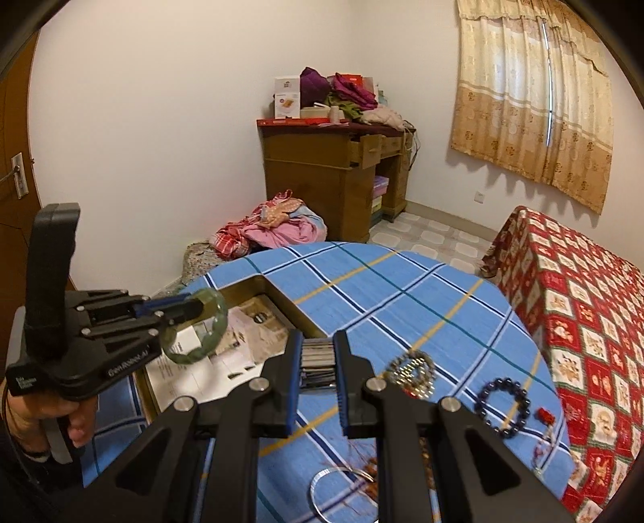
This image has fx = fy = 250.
What is the distance between the camera and the spot at pixel <372, 432> in millimeters? Use a full sentence.
From the lens, the spot at pixel <372, 432> is about 64 millimeters away.
Is the spot at pixel <480, 248> farther from the camera than the spot at pixel <217, 126>, or is it the other way around? Use a full sentence.
Between the spot at pixel <480, 248> and the spot at pixel <217, 126>, the object deeper in the scene is the spot at pixel <480, 248>.
If I'm looking through this camera, how far away is the spot at pixel <397, 344> in millimeters? Use a full sentence.
From where the picture was taken, the spot at pixel <397, 344> is about 286 millimeters away.
